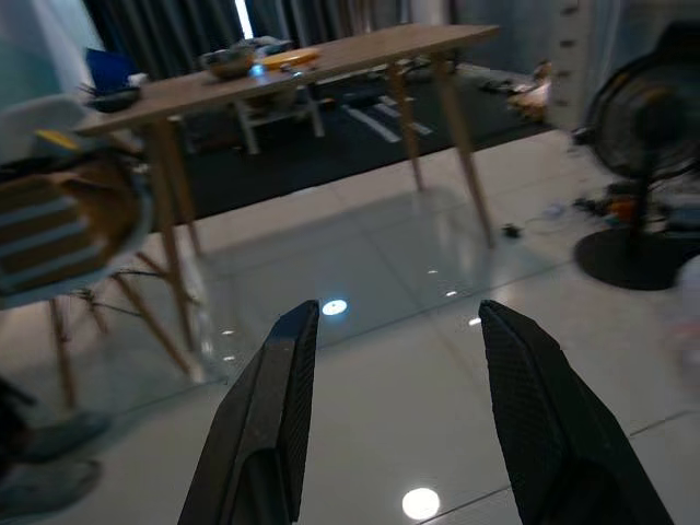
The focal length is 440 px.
[request] i need the depth for pixel (664,387)
No need to be exact.
[reply] 37 inches
[request] Are the camera and pixel (680,347) separated by more than 87 inches? Return a boolean.
[reply] False
[request] In this photo, does pixel (667,83) lie less than 80 inches from the point the shot was taken from? Return a boolean.
[reply] True
[request] need distance pixel (664,387) to pixel (97,189)
No need to be exact.
[reply] 53 inches
[request] Pixel (54,311) closer than 30 inches to the lens? Return a boolean.
[reply] False
[request] What is the distance between pixel (54,311) and pixel (113,102), measured point to point? No need to be exact.
[reply] 22 inches
[request] Please report the distance between the lens and pixel (113,102). No need to be exact.
[reply] 43 inches
